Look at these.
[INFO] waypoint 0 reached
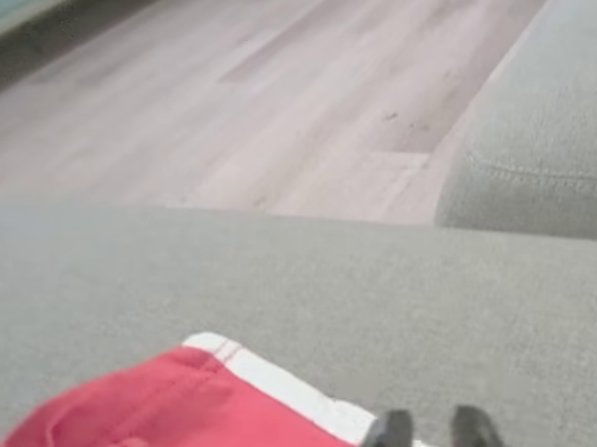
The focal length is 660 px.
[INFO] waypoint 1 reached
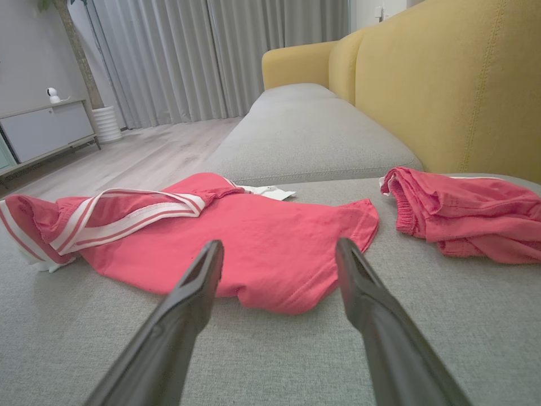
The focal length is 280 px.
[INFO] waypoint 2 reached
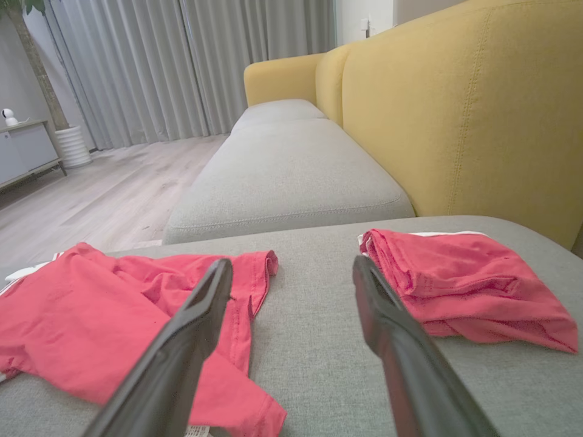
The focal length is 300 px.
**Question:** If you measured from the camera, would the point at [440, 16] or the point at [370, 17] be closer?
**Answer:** The point at [440, 16]

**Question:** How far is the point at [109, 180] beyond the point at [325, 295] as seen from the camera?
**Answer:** 2.04 meters

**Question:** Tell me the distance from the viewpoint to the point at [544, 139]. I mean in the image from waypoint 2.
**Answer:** 0.50 meters

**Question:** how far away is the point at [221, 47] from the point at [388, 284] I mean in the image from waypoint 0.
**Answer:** 1.86 meters

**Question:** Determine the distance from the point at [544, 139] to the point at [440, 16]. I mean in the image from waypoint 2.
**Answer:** 0.31 meters

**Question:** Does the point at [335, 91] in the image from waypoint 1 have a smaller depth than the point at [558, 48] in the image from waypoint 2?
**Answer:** No

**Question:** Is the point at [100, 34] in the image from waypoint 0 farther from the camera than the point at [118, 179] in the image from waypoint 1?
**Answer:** Yes

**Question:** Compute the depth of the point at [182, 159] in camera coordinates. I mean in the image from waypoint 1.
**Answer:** 2.16 meters

